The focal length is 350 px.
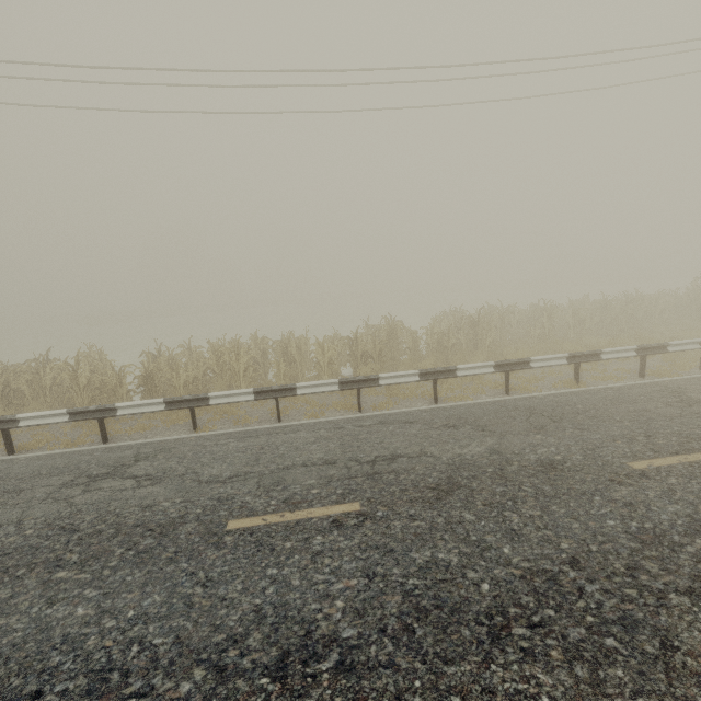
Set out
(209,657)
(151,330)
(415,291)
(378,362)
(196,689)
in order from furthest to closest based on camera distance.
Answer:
(415,291), (151,330), (378,362), (209,657), (196,689)

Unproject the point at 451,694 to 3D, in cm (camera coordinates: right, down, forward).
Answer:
(75, 256, 260)

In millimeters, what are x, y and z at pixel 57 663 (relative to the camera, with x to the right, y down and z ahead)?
(-2526, 2696, 3021)

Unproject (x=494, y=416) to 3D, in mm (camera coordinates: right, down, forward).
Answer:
(3095, 1424, 7531)

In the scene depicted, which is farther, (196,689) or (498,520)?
(498,520)

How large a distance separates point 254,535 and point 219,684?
1645mm

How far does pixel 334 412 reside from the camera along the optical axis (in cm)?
912

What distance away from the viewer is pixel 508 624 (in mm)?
3066

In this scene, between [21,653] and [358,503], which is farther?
[358,503]

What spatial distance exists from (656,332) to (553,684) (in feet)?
57.7

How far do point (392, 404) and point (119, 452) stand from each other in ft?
20.2

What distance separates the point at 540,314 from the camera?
16.0 meters

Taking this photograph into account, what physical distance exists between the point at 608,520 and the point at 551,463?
1.31 meters

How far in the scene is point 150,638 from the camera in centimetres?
318

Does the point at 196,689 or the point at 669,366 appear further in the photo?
the point at 669,366

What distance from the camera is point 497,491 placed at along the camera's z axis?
4875 millimetres

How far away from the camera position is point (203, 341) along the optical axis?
95.1 ft

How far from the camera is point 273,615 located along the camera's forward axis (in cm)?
331

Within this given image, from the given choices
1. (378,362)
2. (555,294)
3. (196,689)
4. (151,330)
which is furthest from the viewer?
(555,294)
